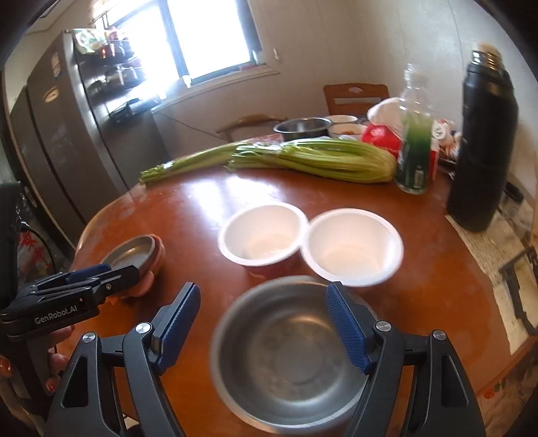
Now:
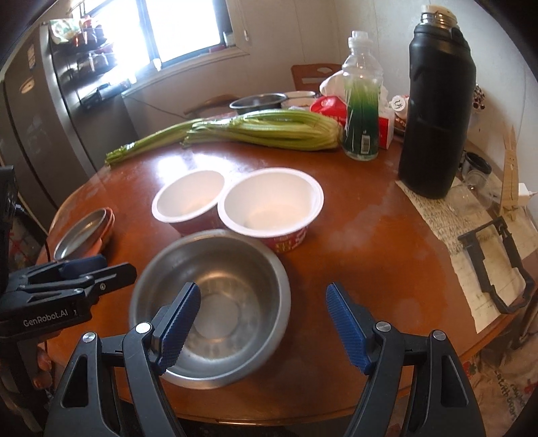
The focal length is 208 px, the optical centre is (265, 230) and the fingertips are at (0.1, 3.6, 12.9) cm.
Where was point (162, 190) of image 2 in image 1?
[226, 225]
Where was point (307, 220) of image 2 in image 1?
[392, 268]
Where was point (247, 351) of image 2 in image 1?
[332, 395]
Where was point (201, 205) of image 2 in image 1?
[275, 245]
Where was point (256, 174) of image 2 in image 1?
[333, 215]
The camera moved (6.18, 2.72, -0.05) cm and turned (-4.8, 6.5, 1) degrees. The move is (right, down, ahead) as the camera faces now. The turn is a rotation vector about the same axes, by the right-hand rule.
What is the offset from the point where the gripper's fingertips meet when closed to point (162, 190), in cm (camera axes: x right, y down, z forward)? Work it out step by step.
Same point in image 1: (226, 225)
Lens distortion: too large to triangulate
Depth ≈ 25.9 cm
Right of the camera ≈ -14.2 cm
Down from the camera ≈ -5.4 cm
Offset = (right, down, depth) − fingertips = (-14.2, -5.4, 25.9) − (0.1, 3.6, 12.9) = (-14.3, -9.0, 13.0) cm
Between the fingers? no
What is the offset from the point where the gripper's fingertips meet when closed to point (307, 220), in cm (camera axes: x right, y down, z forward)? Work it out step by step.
Same point in image 1: (392, 268)
Lens distortion: too large to triangulate
Depth ≈ 18.1 cm
Right of the camera = (x − centre x) × depth ÷ focal length = (307 − 265) × 18.1 ÷ 208 = 3.7 cm
Down from the camera = (y − centre y) × depth ÷ focal length = (220 − 230) × 18.1 ÷ 208 = -0.9 cm
Offset = (right, down, depth) − fingertips = (3.7, -0.9, 18.1) − (0.1, 3.6, 12.9) = (3.6, -4.5, 5.2) cm
Between the fingers? no
